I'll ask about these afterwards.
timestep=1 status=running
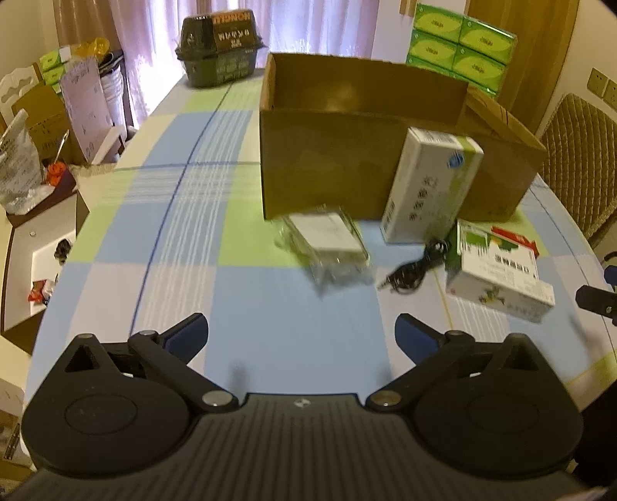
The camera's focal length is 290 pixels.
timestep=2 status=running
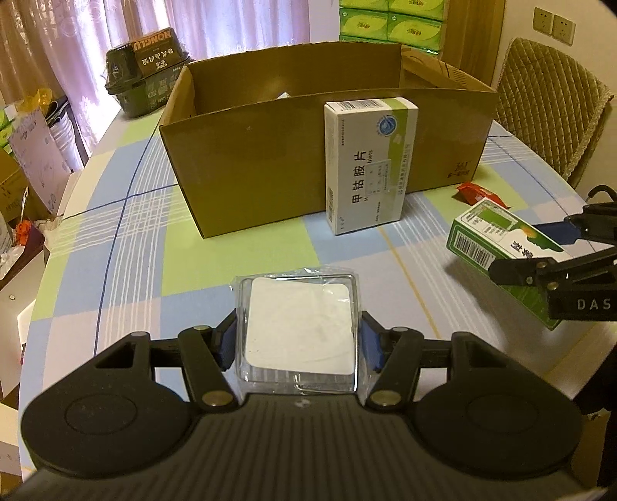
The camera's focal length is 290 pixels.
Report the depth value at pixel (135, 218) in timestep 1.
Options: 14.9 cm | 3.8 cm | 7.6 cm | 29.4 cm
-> 29.4 cm
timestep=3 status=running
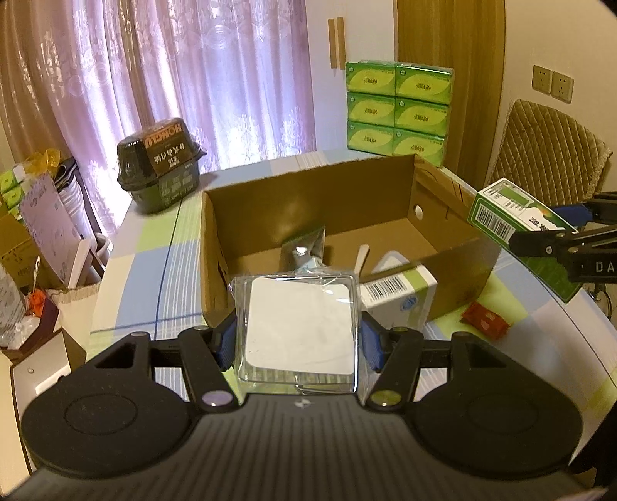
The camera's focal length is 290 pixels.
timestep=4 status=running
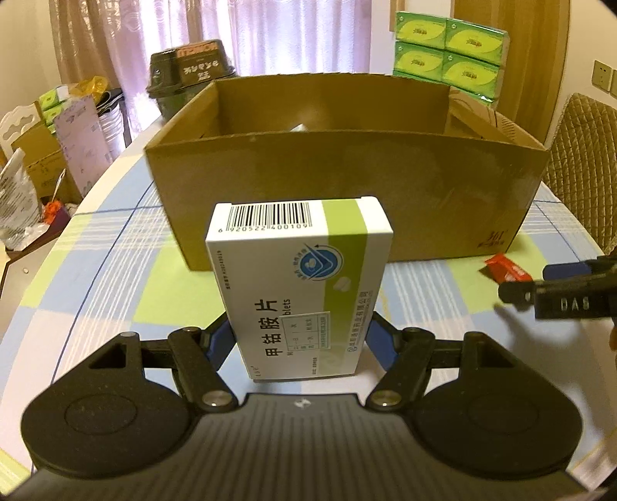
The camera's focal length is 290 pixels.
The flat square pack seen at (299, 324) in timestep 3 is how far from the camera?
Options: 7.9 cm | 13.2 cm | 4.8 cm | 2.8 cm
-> 13.2 cm
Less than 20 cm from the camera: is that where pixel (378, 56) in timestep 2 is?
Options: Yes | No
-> No
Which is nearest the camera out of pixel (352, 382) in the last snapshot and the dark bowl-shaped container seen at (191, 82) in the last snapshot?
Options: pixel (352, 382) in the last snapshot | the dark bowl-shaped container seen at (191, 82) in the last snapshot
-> pixel (352, 382) in the last snapshot
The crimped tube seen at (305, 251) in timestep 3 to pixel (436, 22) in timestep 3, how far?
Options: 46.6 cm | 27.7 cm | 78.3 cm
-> 78.3 cm
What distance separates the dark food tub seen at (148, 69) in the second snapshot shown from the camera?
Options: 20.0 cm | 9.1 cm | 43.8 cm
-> 43.8 cm
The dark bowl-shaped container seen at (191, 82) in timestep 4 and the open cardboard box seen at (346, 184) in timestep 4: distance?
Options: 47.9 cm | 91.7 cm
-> 47.9 cm
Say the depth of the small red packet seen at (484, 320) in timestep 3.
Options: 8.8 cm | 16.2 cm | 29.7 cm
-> 29.7 cm
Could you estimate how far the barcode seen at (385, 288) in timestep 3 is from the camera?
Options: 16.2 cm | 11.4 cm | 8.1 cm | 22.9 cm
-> 22.9 cm
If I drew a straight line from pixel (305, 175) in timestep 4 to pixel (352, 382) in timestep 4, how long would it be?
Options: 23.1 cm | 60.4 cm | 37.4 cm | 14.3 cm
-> 14.3 cm
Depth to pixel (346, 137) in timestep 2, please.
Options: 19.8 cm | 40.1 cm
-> 19.8 cm
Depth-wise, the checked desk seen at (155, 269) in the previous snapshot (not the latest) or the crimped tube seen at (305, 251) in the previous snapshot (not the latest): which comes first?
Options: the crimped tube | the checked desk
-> the crimped tube
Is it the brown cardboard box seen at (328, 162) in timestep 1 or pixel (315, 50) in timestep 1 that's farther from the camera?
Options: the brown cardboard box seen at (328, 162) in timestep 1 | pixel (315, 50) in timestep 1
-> pixel (315, 50) in timestep 1
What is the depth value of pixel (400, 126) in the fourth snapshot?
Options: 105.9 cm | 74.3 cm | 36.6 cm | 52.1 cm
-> 36.6 cm
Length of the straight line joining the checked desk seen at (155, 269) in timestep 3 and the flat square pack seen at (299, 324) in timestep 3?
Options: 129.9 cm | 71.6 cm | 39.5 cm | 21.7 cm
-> 39.5 cm
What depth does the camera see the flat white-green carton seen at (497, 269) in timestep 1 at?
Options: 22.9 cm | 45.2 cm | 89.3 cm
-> 22.9 cm
